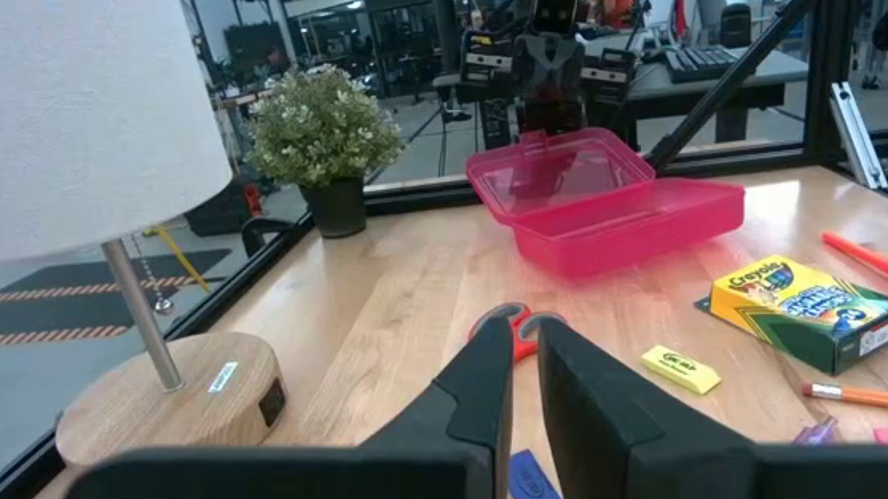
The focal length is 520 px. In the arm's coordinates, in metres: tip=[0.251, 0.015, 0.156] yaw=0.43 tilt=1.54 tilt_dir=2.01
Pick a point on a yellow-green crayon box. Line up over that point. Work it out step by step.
Yellow-green crayon box: pixel (817, 314)
Where the gripper would land: below the picture
Offset right in the picture: about 0.197 m
Offset up in the picture: about 0.210 m
Picture right, in the arm's axes = (cos(yaw), sin(yaw)) = (cos(0.43), sin(0.43)) = (0.909, 0.417)
Picture up, in the arm's axes = (-sin(yaw), cos(yaw)) = (-0.417, 0.909)
Move = offset right * picture right + offset up * picture up = 0.197 * (0.909, 0.417) + 0.210 * (-0.417, 0.909) = (0.092, 0.273) m
Target = tip + move = (0.251, 0.015) + (0.092, 0.273) = (0.343, 0.288) m
Distance to move = sqrt(0.092^2 + 0.273^2) = 0.288 m
Lined up already (within 0.02 m)? 0.288 >= 0.02, so no
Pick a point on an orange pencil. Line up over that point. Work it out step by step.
Orange pencil: pixel (820, 392)
Where the gripper would land: below the picture
Offset right in the picture: about 0.172 m
Offset up in the picture: about 0.161 m
Picture right, in the arm's axes = (cos(yaw), sin(yaw)) = (cos(0.43), sin(0.43)) = (0.909, 0.417)
Picture up, in the arm's axes = (-sin(yaw), cos(yaw)) = (-0.417, 0.909)
Move = offset right * picture right + offset up * picture up = 0.172 * (0.909, 0.417) + 0.161 * (-0.417, 0.909) = (0.089, 0.218) m
Target = tip + move = (0.251, 0.015) + (0.089, 0.218) = (0.340, 0.233) m
Distance to move = sqrt(0.089^2 + 0.218^2) = 0.235 m
Lined up already (within 0.02 m)? 0.235 >= 0.02, so no
